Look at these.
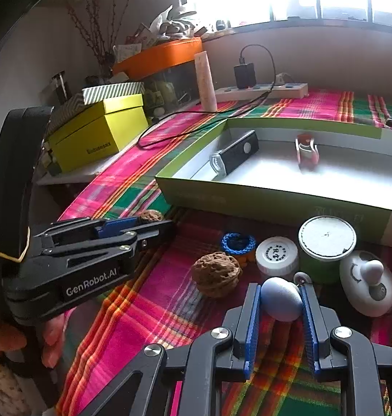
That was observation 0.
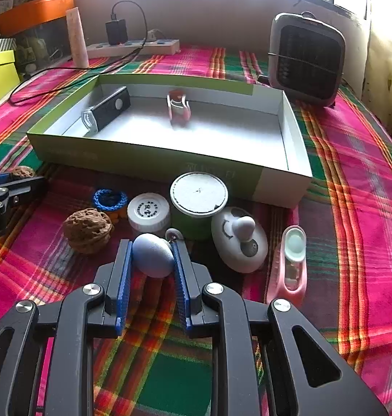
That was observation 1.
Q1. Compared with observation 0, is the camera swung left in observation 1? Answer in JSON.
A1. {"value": "no"}

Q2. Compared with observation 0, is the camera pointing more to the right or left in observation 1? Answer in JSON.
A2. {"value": "right"}

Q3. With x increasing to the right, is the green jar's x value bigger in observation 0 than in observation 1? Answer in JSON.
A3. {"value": "yes"}

